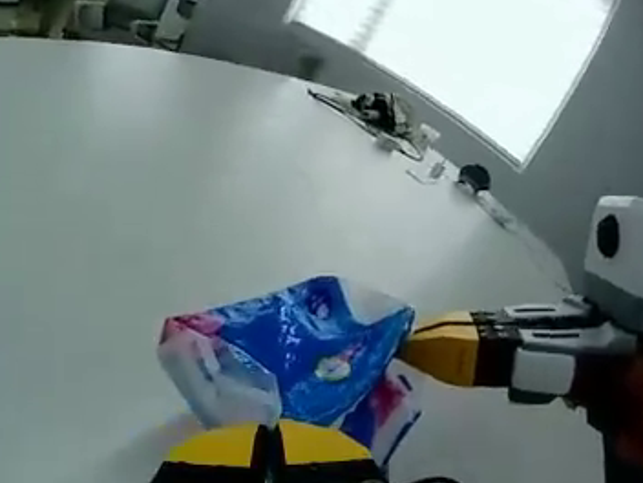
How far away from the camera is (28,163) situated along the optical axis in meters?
0.263

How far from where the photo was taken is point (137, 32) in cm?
193.9

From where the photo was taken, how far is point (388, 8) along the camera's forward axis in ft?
6.477

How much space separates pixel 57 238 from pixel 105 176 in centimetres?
10.3

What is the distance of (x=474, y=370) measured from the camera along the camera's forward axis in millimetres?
168

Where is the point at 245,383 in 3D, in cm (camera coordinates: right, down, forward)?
(-2.5, 4.8, 12.2)

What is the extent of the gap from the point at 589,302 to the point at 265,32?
2.700 m

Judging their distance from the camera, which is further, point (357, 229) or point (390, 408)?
point (357, 229)

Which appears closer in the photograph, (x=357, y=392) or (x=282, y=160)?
(x=357, y=392)

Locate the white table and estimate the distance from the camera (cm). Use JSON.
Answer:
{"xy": [39, 183], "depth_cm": 25.4}

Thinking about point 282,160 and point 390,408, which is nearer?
point 390,408

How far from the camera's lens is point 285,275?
33.8 cm

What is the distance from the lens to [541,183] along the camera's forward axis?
1728 millimetres

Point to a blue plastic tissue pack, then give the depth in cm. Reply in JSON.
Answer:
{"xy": [296, 350], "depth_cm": 15.1}

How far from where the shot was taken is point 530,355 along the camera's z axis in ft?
0.511

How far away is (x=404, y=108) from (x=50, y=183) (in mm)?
1257

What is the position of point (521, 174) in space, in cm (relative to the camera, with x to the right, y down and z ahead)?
(104.0, -34.2, 177.5)

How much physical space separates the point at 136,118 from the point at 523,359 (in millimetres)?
479

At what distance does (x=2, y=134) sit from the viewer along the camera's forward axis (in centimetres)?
27.1
